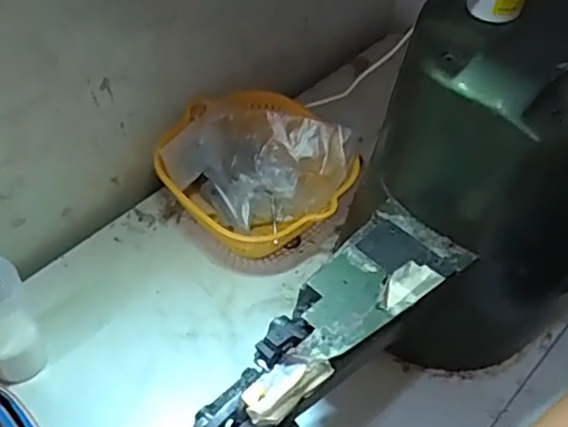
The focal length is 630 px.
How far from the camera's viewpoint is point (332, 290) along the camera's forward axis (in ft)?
1.581

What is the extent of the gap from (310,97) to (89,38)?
391mm

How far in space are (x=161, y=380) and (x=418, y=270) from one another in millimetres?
284

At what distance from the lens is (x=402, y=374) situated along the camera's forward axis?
0.649 metres

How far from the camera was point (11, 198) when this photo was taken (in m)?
0.611

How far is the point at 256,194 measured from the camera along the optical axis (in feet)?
2.376

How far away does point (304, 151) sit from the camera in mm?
738

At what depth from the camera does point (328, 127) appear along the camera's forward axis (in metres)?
0.731

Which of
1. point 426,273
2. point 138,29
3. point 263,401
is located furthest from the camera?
point 138,29

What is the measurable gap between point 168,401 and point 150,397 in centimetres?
1.8

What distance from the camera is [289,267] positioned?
0.717 m

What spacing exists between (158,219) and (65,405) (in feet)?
0.803

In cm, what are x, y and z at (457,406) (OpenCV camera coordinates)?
(17.2, 19.1, 62.5)

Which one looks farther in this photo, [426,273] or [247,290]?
[247,290]

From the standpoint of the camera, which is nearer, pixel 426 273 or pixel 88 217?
pixel 426 273

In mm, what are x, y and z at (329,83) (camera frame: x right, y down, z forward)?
(64, -185, 916)

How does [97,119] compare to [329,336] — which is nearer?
[329,336]

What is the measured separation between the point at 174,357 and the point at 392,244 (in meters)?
0.261

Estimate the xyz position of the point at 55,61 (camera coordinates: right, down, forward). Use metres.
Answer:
(-0.208, -0.138, 0.565)

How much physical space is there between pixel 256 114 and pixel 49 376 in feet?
1.192

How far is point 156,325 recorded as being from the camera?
0.641 metres

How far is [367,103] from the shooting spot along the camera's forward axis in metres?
0.789

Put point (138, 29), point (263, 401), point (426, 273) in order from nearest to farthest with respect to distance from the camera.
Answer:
point (263, 401)
point (426, 273)
point (138, 29)
